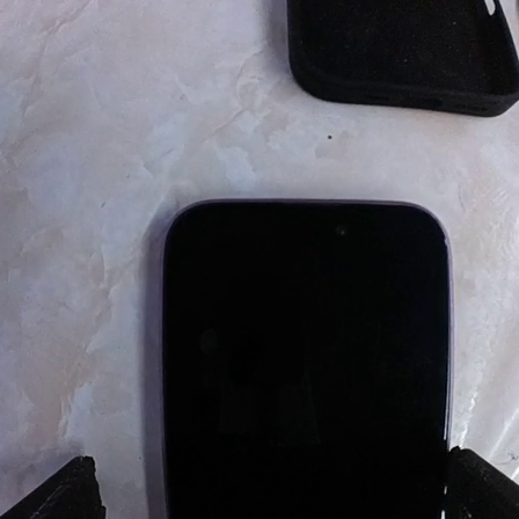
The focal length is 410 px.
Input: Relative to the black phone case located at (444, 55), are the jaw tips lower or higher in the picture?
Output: lower
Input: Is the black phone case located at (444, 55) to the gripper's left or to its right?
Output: right
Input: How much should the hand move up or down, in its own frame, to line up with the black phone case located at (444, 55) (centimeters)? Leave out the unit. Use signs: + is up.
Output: 10.4
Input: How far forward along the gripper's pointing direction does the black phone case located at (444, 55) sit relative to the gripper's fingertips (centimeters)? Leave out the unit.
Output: 6.8
